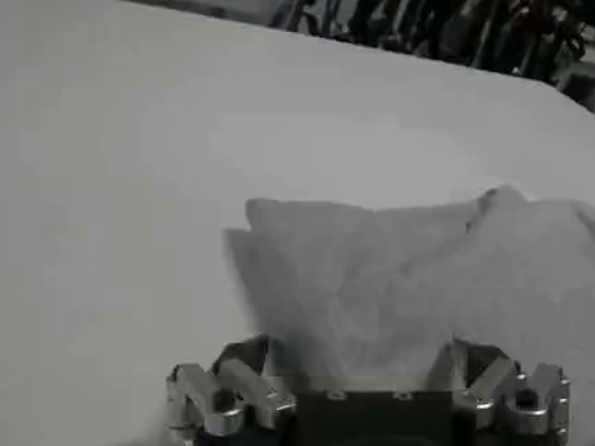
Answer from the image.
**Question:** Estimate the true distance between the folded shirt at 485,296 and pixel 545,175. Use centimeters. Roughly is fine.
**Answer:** 28

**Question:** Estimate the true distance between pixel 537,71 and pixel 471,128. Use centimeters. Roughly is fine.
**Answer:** 117

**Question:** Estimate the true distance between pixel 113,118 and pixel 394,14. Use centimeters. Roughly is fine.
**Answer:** 108

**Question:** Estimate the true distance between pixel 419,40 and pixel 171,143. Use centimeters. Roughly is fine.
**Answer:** 130

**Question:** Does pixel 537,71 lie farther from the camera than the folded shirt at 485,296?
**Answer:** Yep.

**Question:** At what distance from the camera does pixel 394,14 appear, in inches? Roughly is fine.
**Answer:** 48

